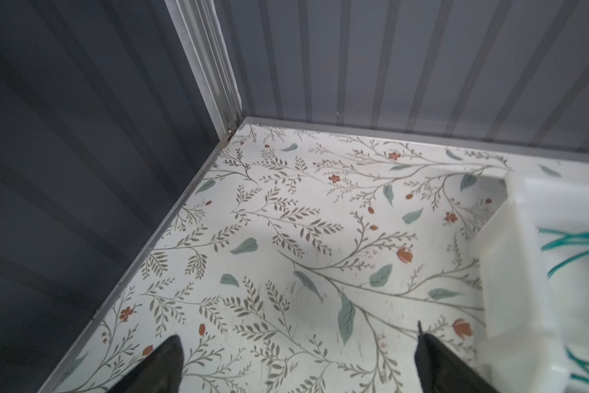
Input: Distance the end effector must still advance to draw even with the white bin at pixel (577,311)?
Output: 7.8 centimeters or so.
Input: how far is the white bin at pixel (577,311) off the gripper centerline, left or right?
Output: Close to 23.4 centimeters to the right.
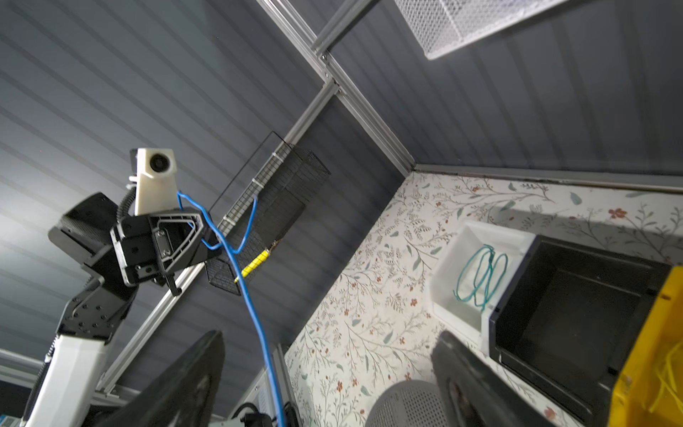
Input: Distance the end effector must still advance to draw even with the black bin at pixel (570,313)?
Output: 17.4 centimeters or so.
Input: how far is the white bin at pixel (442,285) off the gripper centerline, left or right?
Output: Close to 22.1 centimeters to the right.
